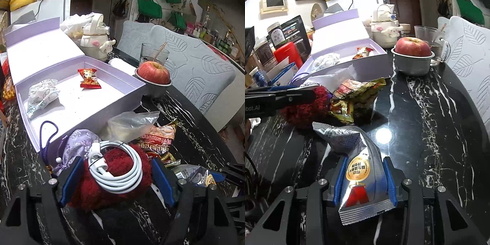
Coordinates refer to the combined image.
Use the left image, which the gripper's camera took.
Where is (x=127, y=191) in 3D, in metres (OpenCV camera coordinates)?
(0.005, 0.058, 0.086)

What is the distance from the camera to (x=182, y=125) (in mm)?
246

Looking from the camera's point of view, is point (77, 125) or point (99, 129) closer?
point (77, 125)

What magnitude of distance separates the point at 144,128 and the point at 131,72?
21.5 centimetres

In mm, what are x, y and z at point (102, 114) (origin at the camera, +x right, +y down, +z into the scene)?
(-29, -12, 165)

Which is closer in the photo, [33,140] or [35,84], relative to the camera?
[33,140]

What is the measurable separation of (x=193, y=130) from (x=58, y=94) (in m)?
0.320

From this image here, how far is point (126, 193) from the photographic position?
0.109m

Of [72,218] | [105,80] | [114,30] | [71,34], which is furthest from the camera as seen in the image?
[114,30]

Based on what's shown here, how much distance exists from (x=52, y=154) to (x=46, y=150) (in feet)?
0.050

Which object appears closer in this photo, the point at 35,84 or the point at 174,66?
the point at 35,84

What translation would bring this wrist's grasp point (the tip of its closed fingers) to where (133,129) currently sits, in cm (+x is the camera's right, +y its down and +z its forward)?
(2.2, -3.1, 1.9)

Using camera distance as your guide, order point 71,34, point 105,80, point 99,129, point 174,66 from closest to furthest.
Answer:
point 99,129 < point 105,80 < point 71,34 < point 174,66

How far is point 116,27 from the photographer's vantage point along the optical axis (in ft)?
5.991

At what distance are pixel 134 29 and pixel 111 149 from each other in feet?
3.172

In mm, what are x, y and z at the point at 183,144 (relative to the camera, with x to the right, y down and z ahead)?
(128, 44, 212)

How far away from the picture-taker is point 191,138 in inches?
8.88

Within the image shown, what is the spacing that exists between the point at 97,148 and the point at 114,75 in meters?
0.203

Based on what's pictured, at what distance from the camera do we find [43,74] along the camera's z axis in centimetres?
23.0

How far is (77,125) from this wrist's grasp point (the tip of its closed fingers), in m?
0.061

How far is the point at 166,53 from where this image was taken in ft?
0.897

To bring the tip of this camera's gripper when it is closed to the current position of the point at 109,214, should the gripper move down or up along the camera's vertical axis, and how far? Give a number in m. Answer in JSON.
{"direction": "down", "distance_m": 0.084}

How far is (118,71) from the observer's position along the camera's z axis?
251mm

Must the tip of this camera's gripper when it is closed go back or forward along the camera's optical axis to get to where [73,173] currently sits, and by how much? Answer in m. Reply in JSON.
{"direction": "back", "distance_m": 0.045}

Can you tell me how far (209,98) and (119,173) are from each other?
0.455m

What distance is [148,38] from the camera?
1.508ft

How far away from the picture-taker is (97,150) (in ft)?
0.393
